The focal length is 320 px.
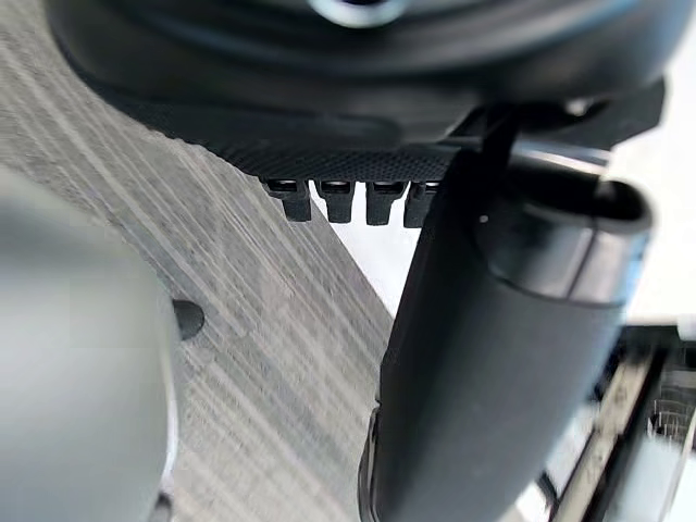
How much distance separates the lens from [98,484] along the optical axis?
13.2 cm

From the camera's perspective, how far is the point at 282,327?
2.014 feet

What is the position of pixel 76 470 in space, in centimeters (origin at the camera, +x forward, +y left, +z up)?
(12.3, 11.2, -7.5)

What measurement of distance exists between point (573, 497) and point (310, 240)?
545 millimetres

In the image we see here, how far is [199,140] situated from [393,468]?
0.07 m

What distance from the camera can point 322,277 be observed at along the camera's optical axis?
664 millimetres

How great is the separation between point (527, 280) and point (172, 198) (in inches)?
24.44

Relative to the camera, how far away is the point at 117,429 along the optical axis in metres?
0.14

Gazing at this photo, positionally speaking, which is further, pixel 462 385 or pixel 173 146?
pixel 173 146

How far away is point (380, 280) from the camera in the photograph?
68.3 cm

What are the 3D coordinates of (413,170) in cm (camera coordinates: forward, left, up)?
(7.9, -1.2, 2.6)

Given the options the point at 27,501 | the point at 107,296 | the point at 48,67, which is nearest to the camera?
the point at 27,501

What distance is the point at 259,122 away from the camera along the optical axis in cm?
5.2

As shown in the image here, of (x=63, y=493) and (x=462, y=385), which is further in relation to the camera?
(x=63, y=493)

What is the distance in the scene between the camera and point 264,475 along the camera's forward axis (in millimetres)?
577

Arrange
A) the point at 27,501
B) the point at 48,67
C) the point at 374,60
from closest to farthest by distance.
the point at 374,60
the point at 27,501
the point at 48,67

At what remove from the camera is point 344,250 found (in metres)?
0.69

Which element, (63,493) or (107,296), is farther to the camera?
(107,296)

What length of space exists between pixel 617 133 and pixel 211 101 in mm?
60

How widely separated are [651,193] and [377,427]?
0.33m

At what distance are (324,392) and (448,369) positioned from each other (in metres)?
0.64

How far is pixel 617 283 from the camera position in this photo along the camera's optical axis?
0.140 ft

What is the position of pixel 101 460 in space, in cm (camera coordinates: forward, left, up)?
(13.2, 10.8, -7.6)
